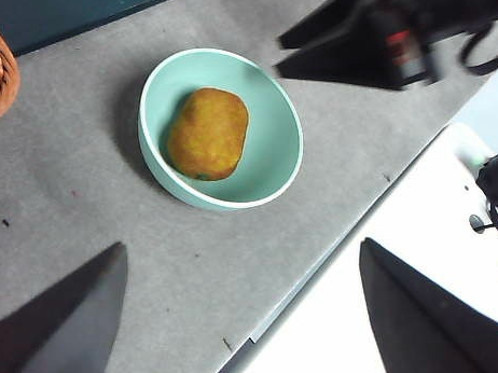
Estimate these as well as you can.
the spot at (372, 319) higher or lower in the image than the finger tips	Lower.
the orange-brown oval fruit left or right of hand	Left.
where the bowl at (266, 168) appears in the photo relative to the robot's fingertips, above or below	Above.
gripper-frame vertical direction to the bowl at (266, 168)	Down.
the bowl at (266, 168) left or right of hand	Right.
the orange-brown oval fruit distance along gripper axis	212 millimeters.
